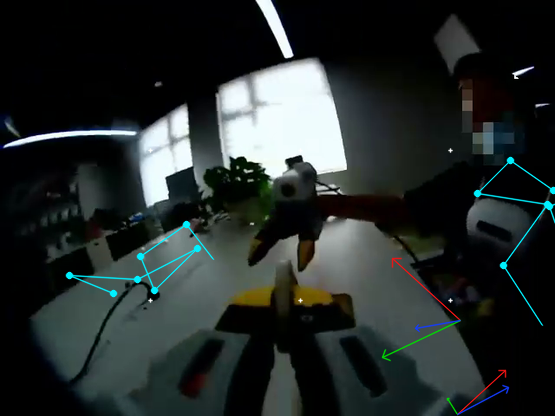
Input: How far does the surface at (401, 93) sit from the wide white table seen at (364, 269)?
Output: Approximately 8.8 feet
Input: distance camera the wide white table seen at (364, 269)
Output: Approximately 1.1 feet
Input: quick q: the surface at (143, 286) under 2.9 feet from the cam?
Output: Yes
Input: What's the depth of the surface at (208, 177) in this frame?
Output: Approximately 3.0 feet
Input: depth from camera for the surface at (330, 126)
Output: Approximately 7.4 feet
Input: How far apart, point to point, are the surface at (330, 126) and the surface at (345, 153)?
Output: Approximately 1.4 feet
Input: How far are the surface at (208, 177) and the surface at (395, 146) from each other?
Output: Approximately 7.5 feet
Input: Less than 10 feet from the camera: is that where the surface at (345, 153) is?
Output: Yes
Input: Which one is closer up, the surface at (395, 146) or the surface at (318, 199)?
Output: The surface at (318, 199)
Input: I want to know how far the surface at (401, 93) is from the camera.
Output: Approximately 5.8 feet
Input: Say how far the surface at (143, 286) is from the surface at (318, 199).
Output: Approximately 1.8 feet
